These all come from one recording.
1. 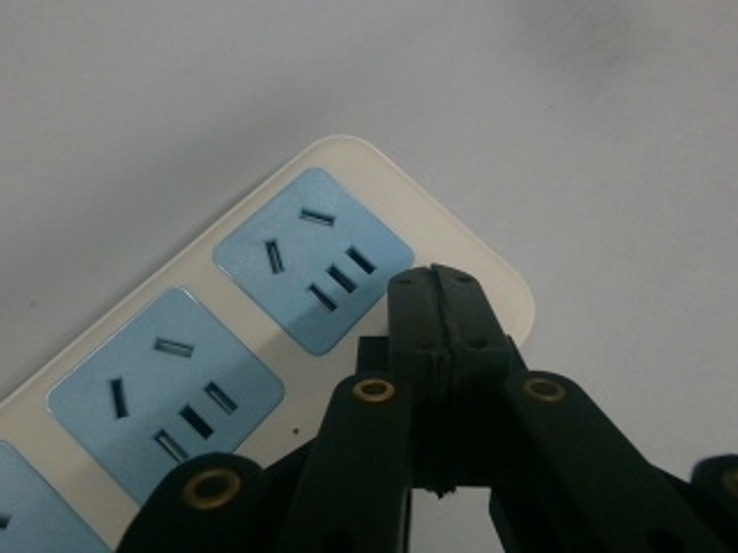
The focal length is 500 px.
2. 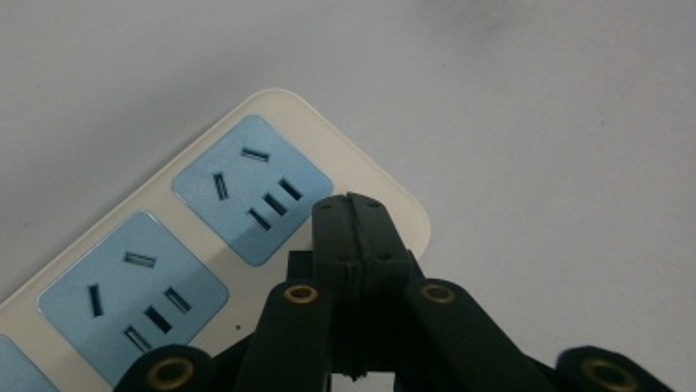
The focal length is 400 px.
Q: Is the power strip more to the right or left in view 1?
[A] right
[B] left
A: B
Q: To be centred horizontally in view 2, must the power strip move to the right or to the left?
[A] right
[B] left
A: A
